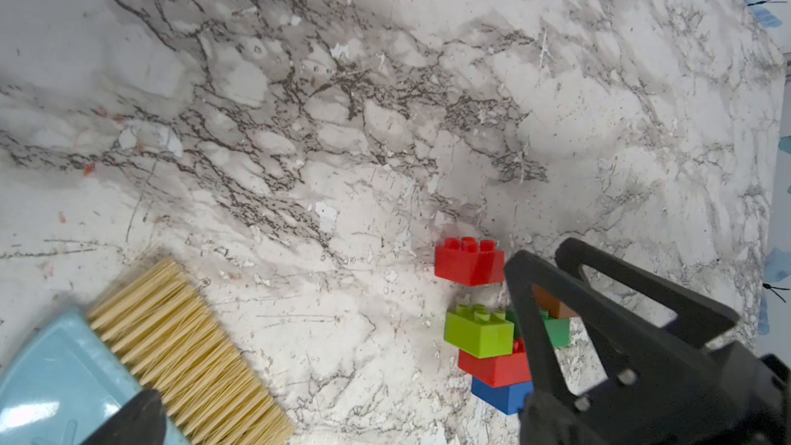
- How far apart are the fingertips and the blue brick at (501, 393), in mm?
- 209 mm
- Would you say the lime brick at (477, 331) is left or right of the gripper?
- right
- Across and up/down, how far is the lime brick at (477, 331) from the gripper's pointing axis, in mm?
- 87 mm to the right, then 95 mm down
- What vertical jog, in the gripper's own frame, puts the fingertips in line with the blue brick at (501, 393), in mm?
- 141 mm down
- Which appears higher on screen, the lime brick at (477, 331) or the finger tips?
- the lime brick at (477, 331)
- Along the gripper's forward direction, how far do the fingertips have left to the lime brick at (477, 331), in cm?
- 11.5 cm
